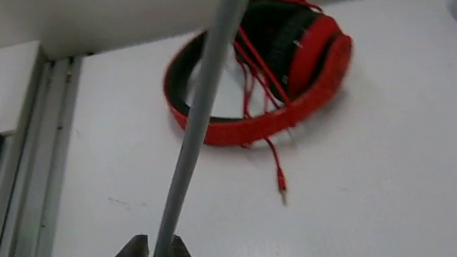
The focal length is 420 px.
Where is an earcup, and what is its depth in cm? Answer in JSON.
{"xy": [281, 51], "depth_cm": 37.7}
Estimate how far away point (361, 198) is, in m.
0.35
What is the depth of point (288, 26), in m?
0.38
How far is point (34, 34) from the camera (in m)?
0.61
